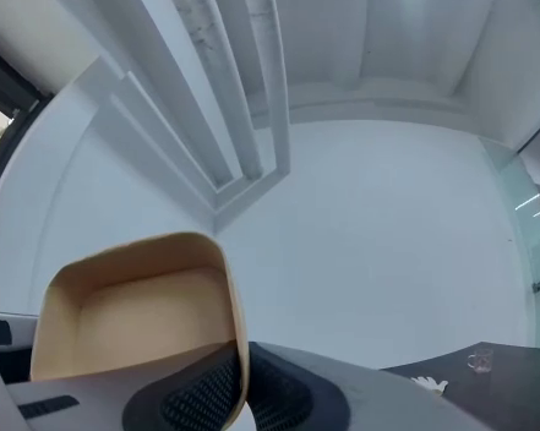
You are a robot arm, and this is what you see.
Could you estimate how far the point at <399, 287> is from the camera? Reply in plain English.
About 100.4 cm from the camera.
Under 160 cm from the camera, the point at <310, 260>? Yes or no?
yes
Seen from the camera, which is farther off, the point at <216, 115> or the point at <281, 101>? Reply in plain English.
The more distant is the point at <216, 115>.
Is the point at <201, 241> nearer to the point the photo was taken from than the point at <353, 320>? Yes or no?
yes
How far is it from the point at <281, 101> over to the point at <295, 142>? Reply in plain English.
Estimated: 67.6 cm.
